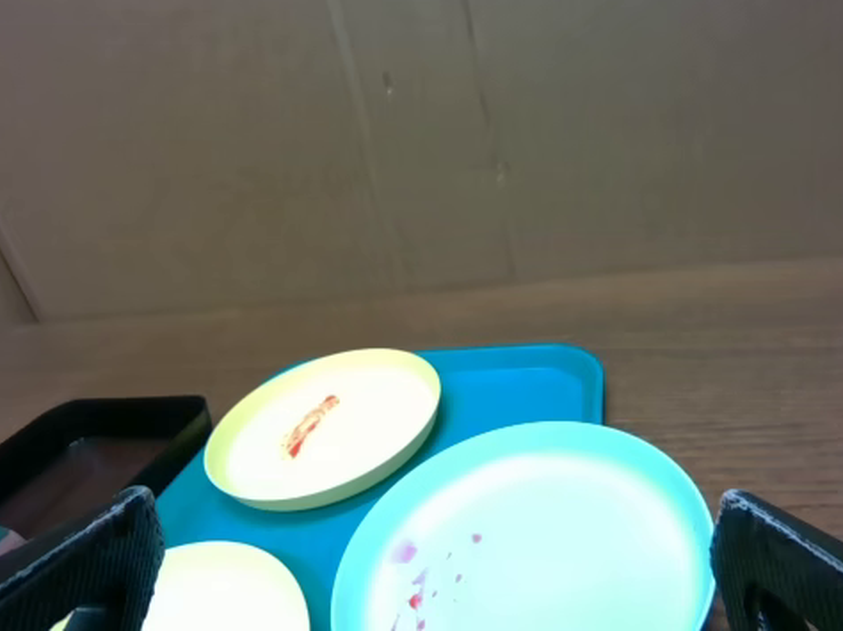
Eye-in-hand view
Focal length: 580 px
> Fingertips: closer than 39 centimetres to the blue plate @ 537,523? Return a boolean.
True
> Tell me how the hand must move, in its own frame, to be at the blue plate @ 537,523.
5.6 centimetres right; 16.6 centimetres down; 16.6 centimetres forward
